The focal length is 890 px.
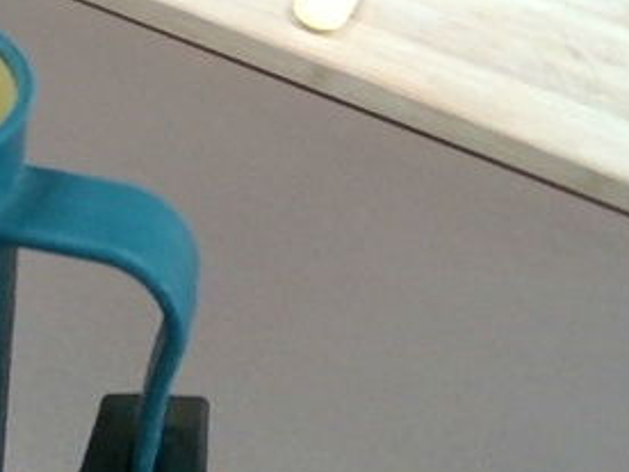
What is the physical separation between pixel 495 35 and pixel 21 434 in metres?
0.268

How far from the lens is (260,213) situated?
322mm

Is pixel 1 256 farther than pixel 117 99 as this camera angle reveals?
No

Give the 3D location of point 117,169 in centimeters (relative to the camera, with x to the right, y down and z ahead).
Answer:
(-7.3, -2.4, 31.9)

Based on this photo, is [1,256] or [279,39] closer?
[1,256]

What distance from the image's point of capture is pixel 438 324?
31.1cm

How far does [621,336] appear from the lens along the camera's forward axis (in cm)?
32.8

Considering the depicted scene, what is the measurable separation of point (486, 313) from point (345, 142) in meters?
0.088

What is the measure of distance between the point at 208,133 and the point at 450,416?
0.449 ft

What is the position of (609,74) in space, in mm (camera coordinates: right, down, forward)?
(129, -73, 403)

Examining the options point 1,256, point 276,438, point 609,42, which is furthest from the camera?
point 609,42

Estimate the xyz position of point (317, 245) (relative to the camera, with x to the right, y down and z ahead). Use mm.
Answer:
(0, 3, 320)

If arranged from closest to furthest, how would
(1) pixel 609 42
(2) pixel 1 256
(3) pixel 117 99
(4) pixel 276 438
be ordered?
(2) pixel 1 256, (4) pixel 276 438, (3) pixel 117 99, (1) pixel 609 42

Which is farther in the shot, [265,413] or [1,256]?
[265,413]

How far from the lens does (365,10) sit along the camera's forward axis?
0.391 metres

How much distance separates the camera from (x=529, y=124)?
1.203ft

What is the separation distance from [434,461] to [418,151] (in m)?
0.133

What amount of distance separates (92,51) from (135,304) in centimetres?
12.6

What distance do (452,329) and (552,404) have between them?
3.9 cm

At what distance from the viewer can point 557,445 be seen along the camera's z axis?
0.962ft

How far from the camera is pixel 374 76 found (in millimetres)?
363

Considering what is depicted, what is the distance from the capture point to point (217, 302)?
0.963 ft

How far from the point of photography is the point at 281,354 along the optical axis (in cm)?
28.7
